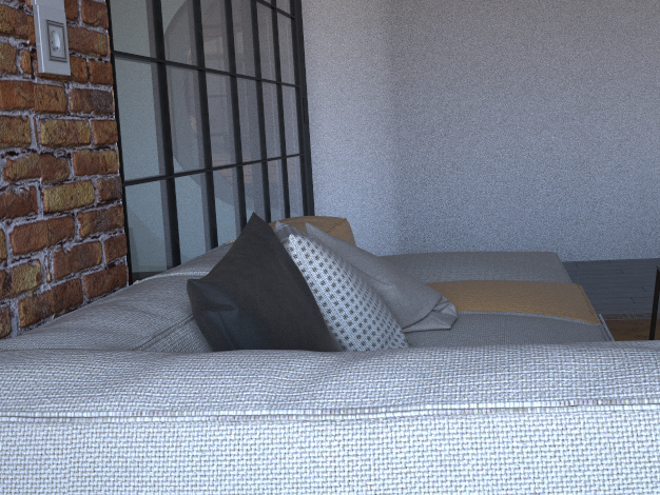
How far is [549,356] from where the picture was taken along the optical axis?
3.46 ft

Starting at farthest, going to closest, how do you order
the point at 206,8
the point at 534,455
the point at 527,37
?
the point at 527,37
the point at 206,8
the point at 534,455

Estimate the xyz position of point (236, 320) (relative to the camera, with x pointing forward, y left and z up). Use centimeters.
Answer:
(158, 16, -12)

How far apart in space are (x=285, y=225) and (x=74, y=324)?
875 millimetres

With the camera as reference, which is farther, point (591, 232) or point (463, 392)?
point (591, 232)

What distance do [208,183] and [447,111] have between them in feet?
9.46

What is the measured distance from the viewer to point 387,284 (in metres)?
2.20

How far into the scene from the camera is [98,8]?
2.09 meters

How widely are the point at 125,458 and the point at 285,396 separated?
0.61 feet

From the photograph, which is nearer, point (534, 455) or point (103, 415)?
point (534, 455)

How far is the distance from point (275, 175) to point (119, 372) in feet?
11.4

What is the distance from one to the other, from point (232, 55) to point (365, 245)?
2582mm

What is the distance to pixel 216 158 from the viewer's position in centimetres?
362

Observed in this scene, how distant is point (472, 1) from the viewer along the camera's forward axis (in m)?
5.92

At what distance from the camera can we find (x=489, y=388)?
1.01 m

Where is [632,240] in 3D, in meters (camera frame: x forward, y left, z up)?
(5.95, -1.95, 0.04)

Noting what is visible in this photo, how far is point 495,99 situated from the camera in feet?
19.6

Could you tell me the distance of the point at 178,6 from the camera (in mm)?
3246

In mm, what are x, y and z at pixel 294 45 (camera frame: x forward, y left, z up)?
(5127, 194, 1112)

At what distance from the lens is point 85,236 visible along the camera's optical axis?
6.55 feet

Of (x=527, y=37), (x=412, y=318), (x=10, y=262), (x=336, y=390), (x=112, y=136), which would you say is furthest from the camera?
(x=527, y=37)

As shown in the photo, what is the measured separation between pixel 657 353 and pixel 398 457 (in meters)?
0.32

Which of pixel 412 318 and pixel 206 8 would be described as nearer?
pixel 412 318
